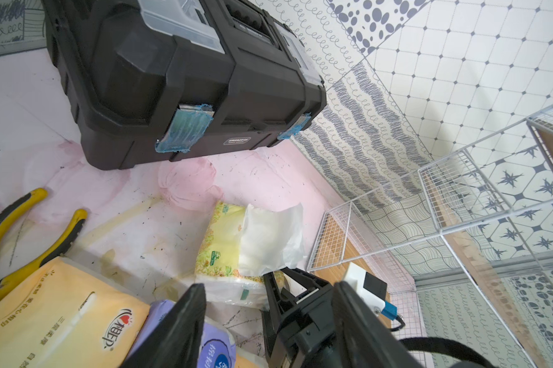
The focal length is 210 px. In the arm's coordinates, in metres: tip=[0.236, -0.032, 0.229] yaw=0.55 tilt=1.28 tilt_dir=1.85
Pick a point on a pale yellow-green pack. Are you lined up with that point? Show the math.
Pale yellow-green pack: pixel (229, 249)
Where the gripper would land if lowered straight down: (132, 335)
Error right in the picture ≈ 0.051 m
Error up in the picture ≈ 0.071 m
Picture right, in the arm's axes = (cos(yaw), sin(yaw)) = (cos(0.55), sin(0.55)) = (0.853, 0.523)
Picture up, in the arm's axes = (-sin(yaw), cos(yaw)) = (-0.523, 0.853)
Move = error right × picture right + error up × picture up = 0.051 × (0.853, 0.523) + 0.071 × (-0.523, 0.853) = (0.006, 0.087) m
Goal = tip + move = (0.236, -0.032) + (0.006, 0.087) = (0.242, 0.055) m
Distance to move = √(0.006² + 0.087²) = 0.087 m
Lined up (within 0.02 m)? 0.087 ≥ 0.02, so no
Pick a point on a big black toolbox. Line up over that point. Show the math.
Big black toolbox: pixel (184, 73)
Where the gripper would land if lowered straight down: (132, 335)
Error right in the picture ≈ -0.068 m, after correcting for the viewing angle (in raw pixels, the point is right of the landing spot)
Error up in the picture ≈ 0.161 m
Picture right, in the arm's axes = (cos(yaw), sin(yaw)) = (cos(0.55), sin(0.55)) = (0.853, 0.523)
Picture up, in the arm's axes = (-sin(yaw), cos(yaw)) = (-0.523, 0.853)
Move = error right × picture right + error up × picture up = -0.068 × (0.853, 0.523) + 0.161 × (-0.523, 0.853) = (-0.142, 0.102) m
Goal = tip + move = (0.236, -0.032) + (-0.142, 0.102) = (0.094, 0.070) m
Distance to move = √((-0.142)² + 0.102²) = 0.175 m
Lined up to begin with (within 0.02 m)? 0.175 ≥ 0.02, so no
